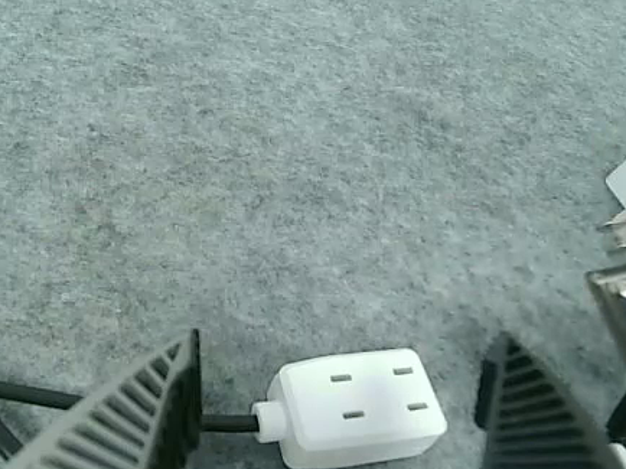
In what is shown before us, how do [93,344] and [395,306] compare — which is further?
[395,306]

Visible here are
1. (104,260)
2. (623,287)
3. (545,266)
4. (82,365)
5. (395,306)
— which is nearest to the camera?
(623,287)

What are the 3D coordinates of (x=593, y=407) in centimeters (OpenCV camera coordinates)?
(10.2, 6.3, 24.6)

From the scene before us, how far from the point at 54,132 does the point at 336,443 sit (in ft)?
0.517

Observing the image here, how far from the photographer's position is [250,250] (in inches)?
9.49

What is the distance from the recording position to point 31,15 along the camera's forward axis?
0.935ft

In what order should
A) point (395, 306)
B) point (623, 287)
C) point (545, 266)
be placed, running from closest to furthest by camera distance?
point (623, 287), point (395, 306), point (545, 266)

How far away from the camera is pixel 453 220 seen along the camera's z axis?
288 millimetres

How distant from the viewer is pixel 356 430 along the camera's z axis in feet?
0.616

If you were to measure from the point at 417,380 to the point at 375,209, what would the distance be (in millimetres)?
92

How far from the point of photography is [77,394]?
0.186m

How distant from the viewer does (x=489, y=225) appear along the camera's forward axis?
293mm

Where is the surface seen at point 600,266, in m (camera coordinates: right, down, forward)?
(0.127, 0.014, 0.299)

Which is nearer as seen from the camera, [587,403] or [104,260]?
[104,260]

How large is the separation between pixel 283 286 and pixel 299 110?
10.2cm

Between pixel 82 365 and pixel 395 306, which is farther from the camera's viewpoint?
pixel 395 306

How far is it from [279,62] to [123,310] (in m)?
0.164

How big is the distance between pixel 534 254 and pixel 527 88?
0.129 m

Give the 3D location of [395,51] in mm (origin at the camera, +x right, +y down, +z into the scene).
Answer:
(45, -100, 361)

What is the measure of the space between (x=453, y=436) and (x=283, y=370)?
0.066 meters

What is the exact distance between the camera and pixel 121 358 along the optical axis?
0.197 metres

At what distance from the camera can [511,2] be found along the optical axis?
440 mm

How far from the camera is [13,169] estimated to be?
22.9 centimetres
